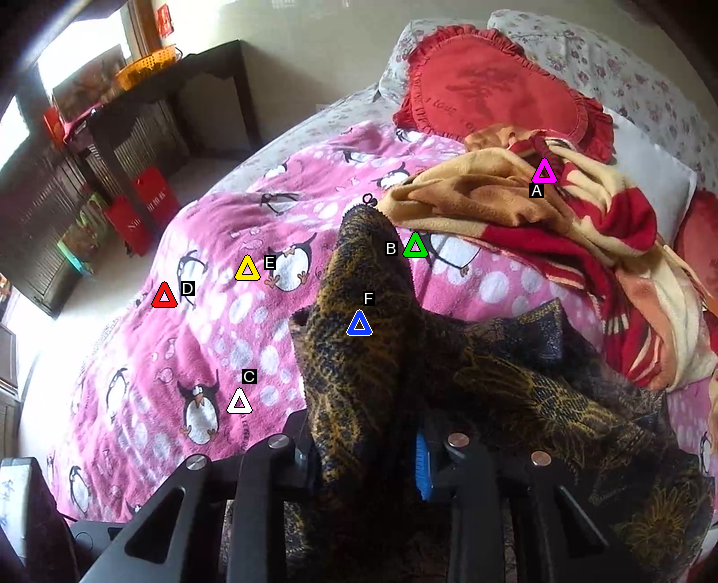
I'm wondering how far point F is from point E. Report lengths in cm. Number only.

15.5

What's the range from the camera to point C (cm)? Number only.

17.6

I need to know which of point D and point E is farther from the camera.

point D

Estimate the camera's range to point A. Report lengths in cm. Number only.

18.8

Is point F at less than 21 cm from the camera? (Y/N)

Y.

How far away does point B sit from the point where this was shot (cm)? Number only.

18.3

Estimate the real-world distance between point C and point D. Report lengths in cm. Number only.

16.4

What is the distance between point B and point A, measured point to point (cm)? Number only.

15.9

